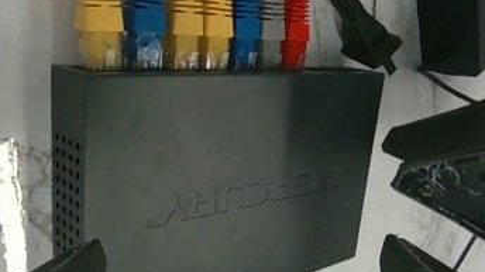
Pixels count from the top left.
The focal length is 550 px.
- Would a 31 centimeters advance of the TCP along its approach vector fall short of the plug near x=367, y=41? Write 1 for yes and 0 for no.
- 0
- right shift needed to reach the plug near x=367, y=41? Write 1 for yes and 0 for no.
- 1
